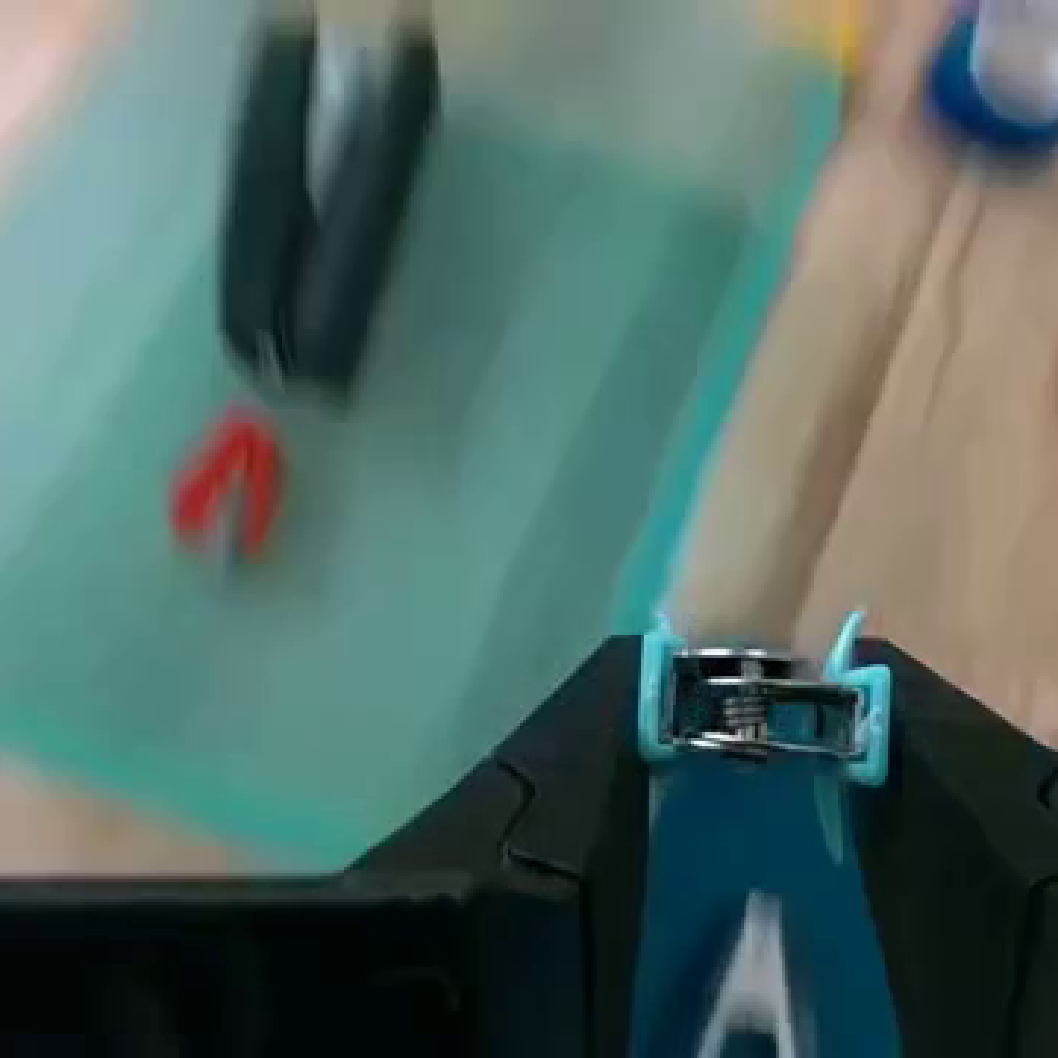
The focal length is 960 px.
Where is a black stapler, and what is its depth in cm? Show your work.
Pixel: (339, 98)
Opposite edges: (233, 176), (402, 214)
Apparent size = √((402 − 233)² + (214 − 176)²) = 173 px
Actual size ≈ 4.9 cm
Distance = focal length × actual size ÷ apparent size = 960 × 4.9 ÷ 173 = 27.2 cm
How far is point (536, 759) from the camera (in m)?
0.075
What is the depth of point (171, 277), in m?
0.299
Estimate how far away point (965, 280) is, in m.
0.345
